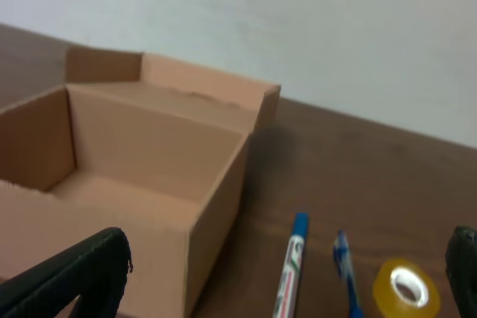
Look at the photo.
If a robot that mixes up left and right were told to grab the one on the left in this view, which of the blue marker seen at 290,268 or the yellow tape roll seen at 405,288 would it grab?
=> the yellow tape roll
If you nudge a selection box from the yellow tape roll seen at 405,288 to the blue marker seen at 290,268 on this image using arrow keys, do you press right or left?
=> left
If the blue pen seen at 346,268 were moved to the opposite side of the gripper, would it then be to the left of the gripper from the camera's view?
=> yes
The blue pen seen at 346,268 should sit in the middle of the final image. Trimming is not allowed, only adding canvas: which side, left or right?
=> right
